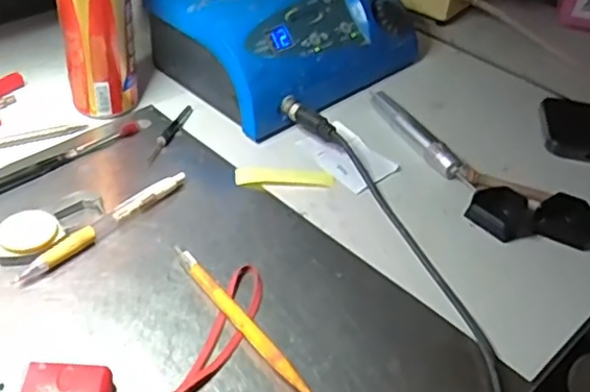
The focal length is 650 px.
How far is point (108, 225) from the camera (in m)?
0.42
